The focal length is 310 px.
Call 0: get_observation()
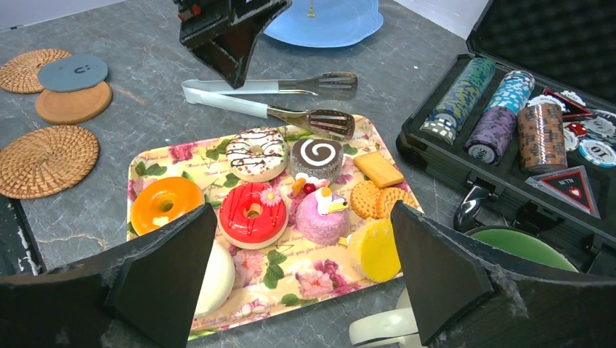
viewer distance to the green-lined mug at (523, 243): 225 mm.
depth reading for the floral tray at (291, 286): 293 mm.
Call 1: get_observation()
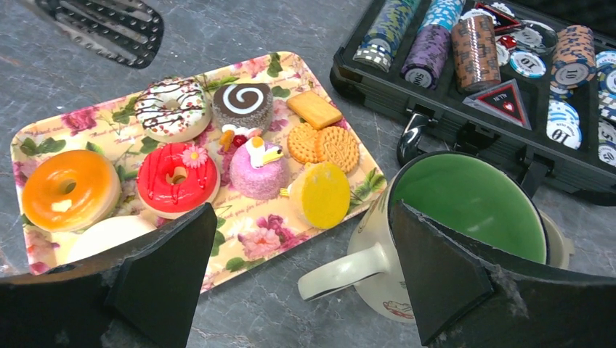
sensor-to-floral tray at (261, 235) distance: 277 mm.
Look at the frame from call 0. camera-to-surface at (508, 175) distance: 327 mm.
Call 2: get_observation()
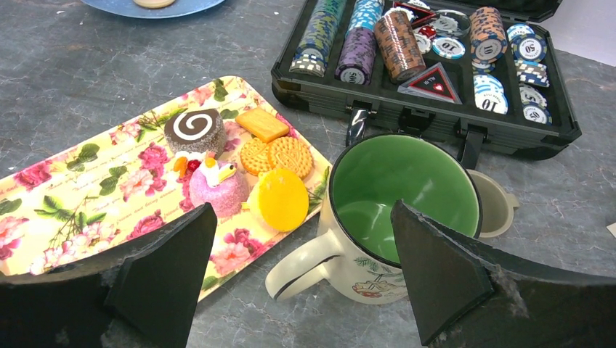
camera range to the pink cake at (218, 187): 284 mm.
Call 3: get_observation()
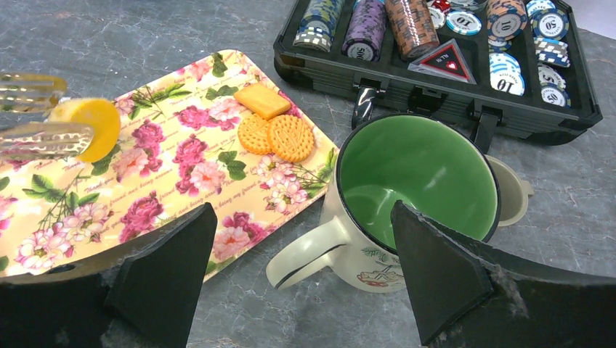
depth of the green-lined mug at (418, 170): 251 mm.
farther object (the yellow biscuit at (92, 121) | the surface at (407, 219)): The yellow biscuit at (92, 121).
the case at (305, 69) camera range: 327 mm.
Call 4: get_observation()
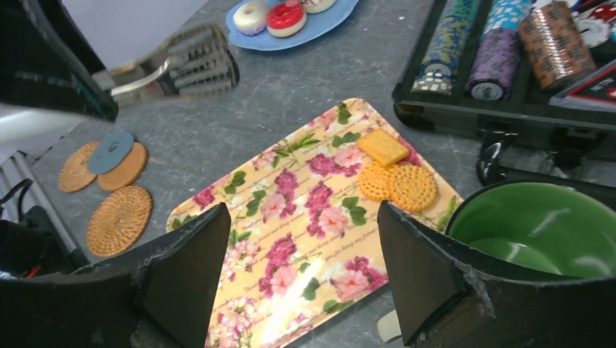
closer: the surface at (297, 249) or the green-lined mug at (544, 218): The green-lined mug at (544, 218).
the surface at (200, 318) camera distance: 109 mm.
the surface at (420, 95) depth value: 326 mm.
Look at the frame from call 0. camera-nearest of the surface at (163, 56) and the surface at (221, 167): The surface at (221, 167).
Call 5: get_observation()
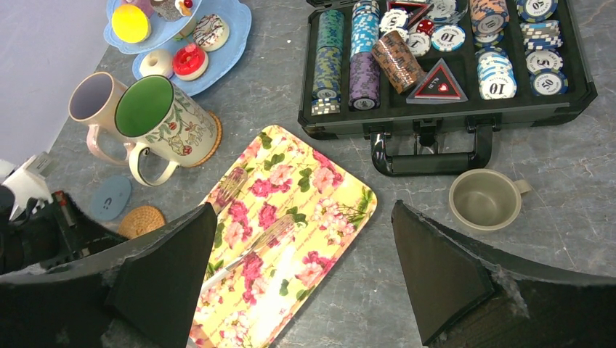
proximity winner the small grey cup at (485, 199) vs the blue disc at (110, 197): The small grey cup.
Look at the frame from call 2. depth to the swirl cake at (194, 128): 311 mm.
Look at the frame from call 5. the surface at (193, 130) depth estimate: 467 mm.
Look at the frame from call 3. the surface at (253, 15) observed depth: 423 mm.
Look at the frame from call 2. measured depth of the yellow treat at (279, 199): 274 mm.
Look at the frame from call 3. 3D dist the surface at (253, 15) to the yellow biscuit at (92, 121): 261 mm.
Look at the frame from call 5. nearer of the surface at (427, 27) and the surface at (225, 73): The surface at (427, 27).
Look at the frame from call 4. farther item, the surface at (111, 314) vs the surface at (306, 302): The surface at (306, 302).
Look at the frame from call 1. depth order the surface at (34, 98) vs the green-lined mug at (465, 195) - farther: The surface at (34, 98).
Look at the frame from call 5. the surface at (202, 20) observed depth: 588 mm.
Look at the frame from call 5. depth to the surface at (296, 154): 464 mm.
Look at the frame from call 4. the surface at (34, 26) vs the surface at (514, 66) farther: The surface at (514, 66).
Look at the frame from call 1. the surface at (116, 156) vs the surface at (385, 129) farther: The surface at (385, 129).
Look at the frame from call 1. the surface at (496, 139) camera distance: 304 mm.
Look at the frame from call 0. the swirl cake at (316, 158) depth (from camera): 339 mm.
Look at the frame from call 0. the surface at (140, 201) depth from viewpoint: 303 mm.
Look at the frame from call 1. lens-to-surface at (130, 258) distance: 82 mm.
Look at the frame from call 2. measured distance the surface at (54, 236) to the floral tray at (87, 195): 44 mm.
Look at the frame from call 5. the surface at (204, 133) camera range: 487 mm.
